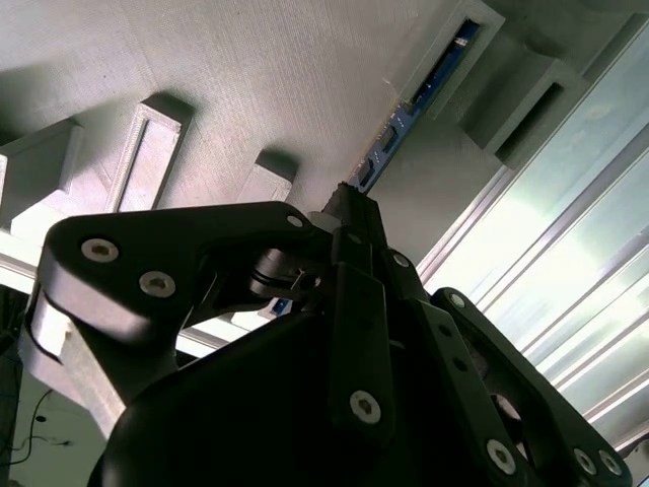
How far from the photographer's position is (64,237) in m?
0.071

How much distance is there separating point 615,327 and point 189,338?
0.785 ft

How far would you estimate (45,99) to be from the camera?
0.517 ft

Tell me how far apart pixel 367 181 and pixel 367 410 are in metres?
0.107

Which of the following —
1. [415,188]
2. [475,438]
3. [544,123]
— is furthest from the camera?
[415,188]

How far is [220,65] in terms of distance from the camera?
0.487ft

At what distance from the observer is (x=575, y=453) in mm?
80

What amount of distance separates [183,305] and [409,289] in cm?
6.4

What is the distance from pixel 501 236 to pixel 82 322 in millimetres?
176

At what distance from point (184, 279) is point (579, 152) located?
0.169m

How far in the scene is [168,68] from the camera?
0.490ft

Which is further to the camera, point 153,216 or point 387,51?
point 387,51

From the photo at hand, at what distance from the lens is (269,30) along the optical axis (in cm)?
14.2

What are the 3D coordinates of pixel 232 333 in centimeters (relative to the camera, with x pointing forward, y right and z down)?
(23.2, -5.2, 5.4)

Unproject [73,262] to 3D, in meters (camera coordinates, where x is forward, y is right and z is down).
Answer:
(0.068, -0.043, 0.004)

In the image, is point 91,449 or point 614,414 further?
point 91,449

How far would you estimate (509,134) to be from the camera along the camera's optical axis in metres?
0.136

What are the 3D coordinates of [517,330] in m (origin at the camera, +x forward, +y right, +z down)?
(0.221, 0.108, 0.050)

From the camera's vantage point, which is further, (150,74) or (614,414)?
(614,414)

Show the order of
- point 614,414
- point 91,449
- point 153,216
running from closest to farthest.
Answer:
point 153,216 → point 614,414 → point 91,449

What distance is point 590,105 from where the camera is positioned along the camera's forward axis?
158 millimetres

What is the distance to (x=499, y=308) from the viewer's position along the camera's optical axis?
214mm

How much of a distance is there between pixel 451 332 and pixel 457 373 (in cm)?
1.6
